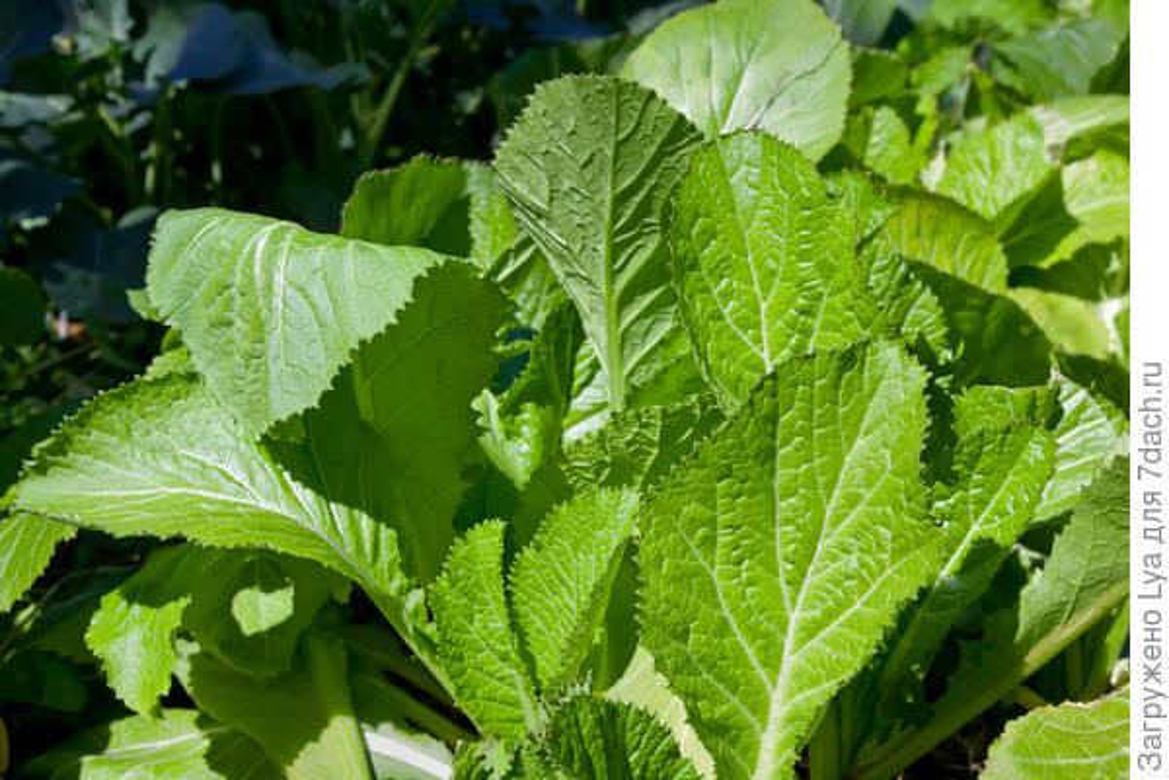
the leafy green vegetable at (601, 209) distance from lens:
0.917 m
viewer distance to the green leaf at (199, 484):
0.895 m
